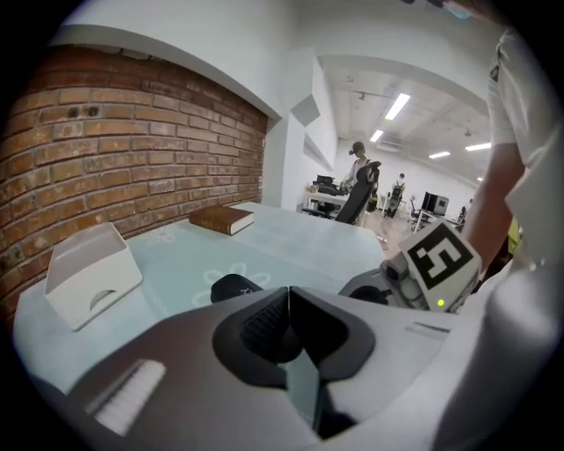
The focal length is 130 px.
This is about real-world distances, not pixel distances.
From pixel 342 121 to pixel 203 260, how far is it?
17.021 ft

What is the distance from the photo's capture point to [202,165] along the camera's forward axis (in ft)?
1.881

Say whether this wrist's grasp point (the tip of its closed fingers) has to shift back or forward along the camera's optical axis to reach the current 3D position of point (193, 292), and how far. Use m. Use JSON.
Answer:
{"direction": "forward", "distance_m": 0.099}

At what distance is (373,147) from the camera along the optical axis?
429.9cm

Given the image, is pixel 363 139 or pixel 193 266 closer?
pixel 193 266

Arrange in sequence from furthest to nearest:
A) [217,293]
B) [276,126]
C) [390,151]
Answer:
[390,151] > [276,126] > [217,293]

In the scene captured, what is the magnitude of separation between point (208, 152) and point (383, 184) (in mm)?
5998

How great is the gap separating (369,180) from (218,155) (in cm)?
93.8

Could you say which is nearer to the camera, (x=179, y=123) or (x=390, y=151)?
(x=179, y=123)

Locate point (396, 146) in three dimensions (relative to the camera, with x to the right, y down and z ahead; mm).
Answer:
(4486, -3120, 3917)

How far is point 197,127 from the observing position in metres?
0.478

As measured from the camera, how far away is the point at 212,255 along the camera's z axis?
1.080ft

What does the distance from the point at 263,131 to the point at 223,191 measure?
614 mm

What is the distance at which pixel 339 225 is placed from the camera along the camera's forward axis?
2.173 feet

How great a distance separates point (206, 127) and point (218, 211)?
17.59 inches

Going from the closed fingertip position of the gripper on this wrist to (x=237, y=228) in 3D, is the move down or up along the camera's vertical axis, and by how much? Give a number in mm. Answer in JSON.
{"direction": "up", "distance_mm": 39}

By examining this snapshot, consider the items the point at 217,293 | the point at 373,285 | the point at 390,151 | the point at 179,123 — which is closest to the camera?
the point at 373,285

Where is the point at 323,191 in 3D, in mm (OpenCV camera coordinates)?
(602, -496, 1924)

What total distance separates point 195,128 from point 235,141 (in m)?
0.283

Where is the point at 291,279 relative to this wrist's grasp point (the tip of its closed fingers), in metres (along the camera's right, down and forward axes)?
(0.009, 0.071, 0.177)

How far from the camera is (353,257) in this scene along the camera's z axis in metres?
0.395

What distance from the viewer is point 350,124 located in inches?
144.69

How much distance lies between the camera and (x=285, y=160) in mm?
1008

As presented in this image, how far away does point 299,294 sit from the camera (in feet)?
0.303

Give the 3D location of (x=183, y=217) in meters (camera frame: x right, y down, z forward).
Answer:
(-0.482, -0.036, 0.553)

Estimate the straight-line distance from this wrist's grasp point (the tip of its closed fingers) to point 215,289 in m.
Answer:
0.147

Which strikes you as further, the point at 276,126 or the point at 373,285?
the point at 276,126
